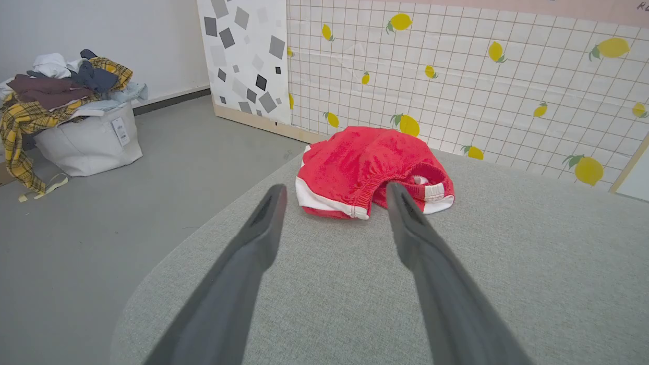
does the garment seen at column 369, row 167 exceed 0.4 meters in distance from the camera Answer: no
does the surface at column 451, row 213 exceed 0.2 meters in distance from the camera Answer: yes
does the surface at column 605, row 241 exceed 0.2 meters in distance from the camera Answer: yes
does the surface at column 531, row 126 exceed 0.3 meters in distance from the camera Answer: yes
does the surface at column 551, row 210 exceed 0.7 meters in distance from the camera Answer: no
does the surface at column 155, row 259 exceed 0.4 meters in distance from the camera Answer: yes
